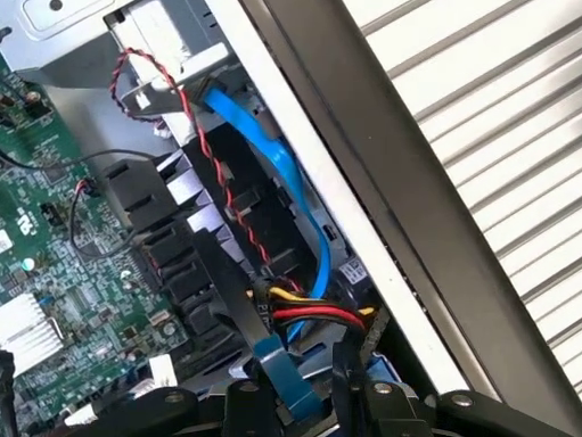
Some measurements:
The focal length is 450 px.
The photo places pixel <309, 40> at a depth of 167mm.
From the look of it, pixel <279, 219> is 229mm from the camera.
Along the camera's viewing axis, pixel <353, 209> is 166mm out.
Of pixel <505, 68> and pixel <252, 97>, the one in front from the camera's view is pixel <252, 97>.
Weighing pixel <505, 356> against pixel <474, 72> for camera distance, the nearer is pixel <505, 356>.
